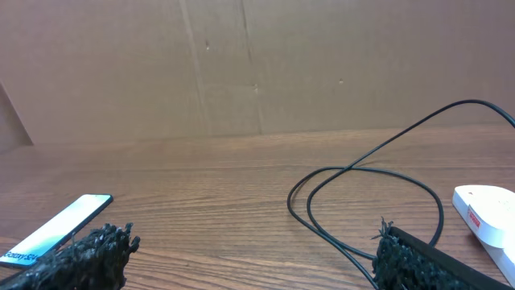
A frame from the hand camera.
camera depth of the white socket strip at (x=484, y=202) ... 0.30 m
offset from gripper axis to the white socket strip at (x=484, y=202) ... right 0.26 m and down 0.11 m
